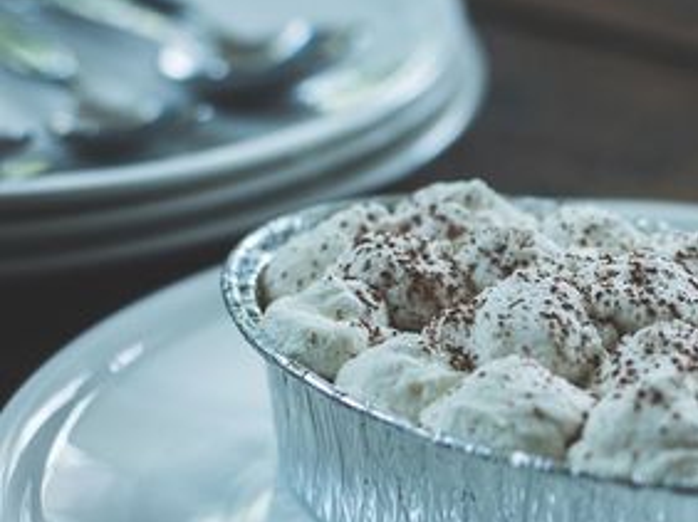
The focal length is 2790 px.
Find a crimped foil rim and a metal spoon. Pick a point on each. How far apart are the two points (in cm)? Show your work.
Crimped foil rim: at (288, 226), depth ≈ 59.7 cm
Metal spoon: at (251, 60), depth ≈ 74.4 cm
Offset in the image plane ≈ 5.6 cm
Depth offset = 74.4 − 59.7 = 14.7 cm
Total distance = √(offset in the image plane² + depth offset²) = √(5.6² + 14.7²) = 15.7 cm
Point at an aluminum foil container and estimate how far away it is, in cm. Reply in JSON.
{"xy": [595, 520], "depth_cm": 50.5}
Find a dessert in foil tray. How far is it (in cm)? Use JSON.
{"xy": [592, 340], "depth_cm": 53.8}
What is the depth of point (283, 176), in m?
0.67
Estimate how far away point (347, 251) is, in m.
0.57
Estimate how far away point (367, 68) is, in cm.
76.0
